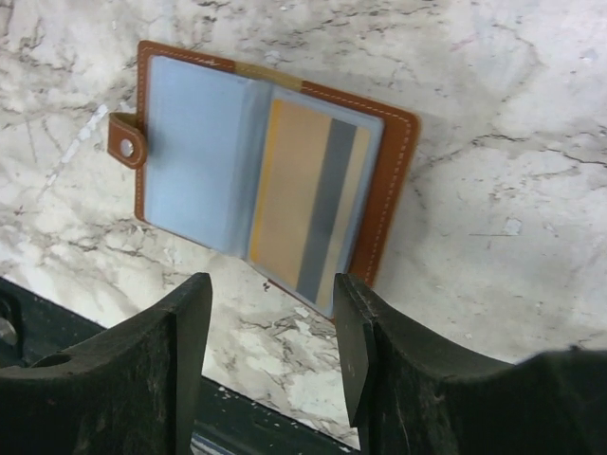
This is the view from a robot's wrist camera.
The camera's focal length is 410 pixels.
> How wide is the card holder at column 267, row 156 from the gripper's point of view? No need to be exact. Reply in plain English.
My estimate is 98 mm.
